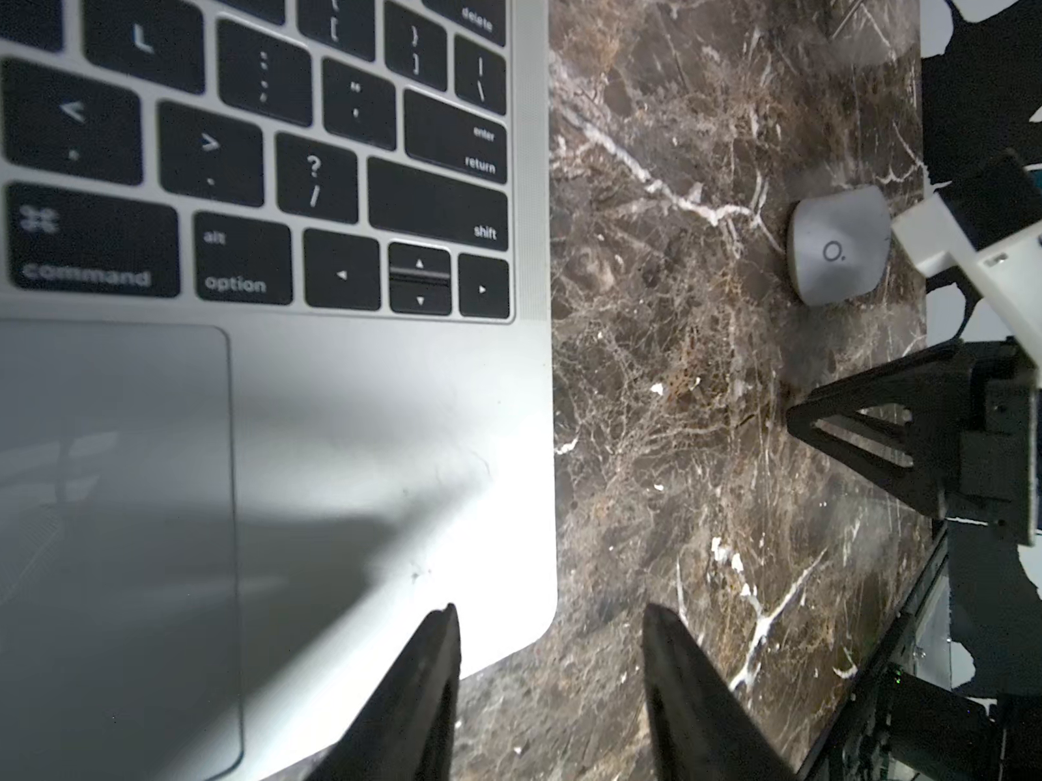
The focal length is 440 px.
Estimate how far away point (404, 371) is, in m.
0.113
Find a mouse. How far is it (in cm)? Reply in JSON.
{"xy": [841, 226], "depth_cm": 25.3}
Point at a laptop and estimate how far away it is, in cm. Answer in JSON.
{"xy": [245, 340], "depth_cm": 9.2}
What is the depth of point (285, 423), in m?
0.097
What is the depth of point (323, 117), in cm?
10.0
